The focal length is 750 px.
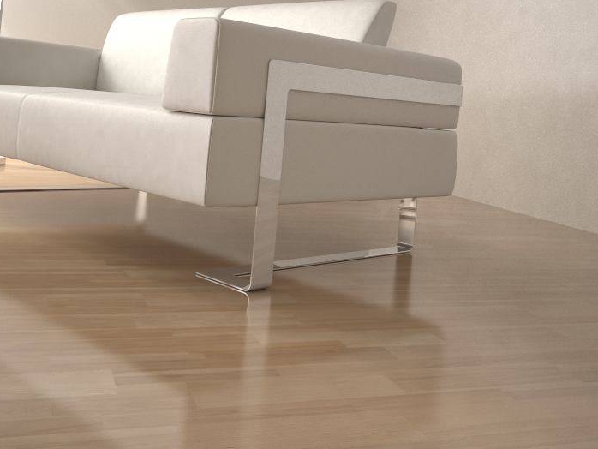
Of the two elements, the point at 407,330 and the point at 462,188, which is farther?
the point at 462,188

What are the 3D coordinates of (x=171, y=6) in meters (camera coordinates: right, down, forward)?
(-0.77, -1.30, 4.39)

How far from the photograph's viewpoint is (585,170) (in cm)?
302

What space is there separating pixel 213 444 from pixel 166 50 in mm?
1984

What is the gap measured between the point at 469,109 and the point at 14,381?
10.2 ft

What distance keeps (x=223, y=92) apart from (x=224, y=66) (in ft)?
0.17

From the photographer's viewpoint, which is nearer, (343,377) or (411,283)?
(343,377)

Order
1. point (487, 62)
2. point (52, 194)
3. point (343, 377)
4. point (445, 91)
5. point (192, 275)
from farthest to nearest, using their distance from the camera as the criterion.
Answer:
point (487, 62)
point (52, 194)
point (445, 91)
point (192, 275)
point (343, 377)

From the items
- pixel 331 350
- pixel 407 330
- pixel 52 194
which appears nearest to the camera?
pixel 331 350

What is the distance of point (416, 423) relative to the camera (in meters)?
1.07

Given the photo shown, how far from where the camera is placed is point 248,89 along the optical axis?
1573 millimetres

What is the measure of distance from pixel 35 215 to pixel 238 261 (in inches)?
31.9

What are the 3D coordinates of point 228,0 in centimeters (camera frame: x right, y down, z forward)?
(-44, -137, 449)

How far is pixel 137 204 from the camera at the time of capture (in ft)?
9.21

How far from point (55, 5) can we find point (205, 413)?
3687mm

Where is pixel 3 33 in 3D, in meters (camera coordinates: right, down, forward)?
(-1.65, -1.05, 4.13)

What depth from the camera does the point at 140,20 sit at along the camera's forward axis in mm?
2902

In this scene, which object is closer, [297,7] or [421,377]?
[421,377]

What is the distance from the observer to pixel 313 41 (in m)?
1.68

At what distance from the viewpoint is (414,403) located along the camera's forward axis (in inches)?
44.8

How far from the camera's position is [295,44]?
1.64 metres

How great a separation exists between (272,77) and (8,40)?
1611 mm

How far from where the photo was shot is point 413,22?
173 inches
